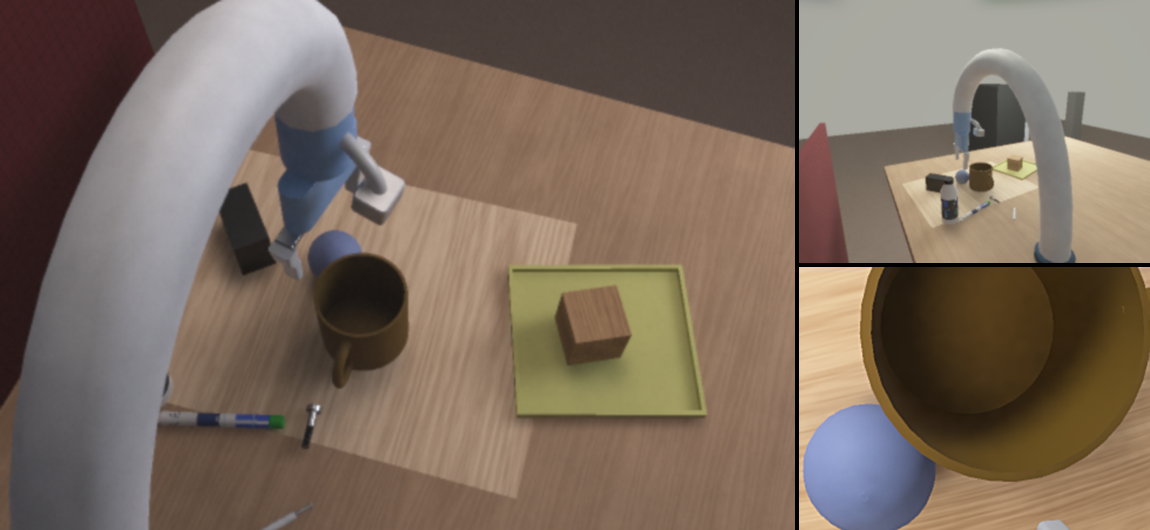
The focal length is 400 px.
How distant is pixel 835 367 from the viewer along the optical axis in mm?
182

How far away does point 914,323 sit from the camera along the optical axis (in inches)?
7.14

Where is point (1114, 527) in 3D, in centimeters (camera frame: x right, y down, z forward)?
(8.8, 7.8, 23.1)

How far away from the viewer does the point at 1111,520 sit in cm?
22.9

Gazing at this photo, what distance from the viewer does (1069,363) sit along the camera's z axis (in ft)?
0.563

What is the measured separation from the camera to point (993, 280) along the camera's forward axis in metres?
0.185

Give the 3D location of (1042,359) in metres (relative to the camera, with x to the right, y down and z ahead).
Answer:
(0.034, -0.019, 0.197)

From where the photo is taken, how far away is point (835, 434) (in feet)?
0.472

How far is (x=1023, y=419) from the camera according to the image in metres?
0.169

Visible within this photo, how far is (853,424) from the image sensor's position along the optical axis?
0.146 metres

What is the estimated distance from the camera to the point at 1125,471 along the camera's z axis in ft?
0.736
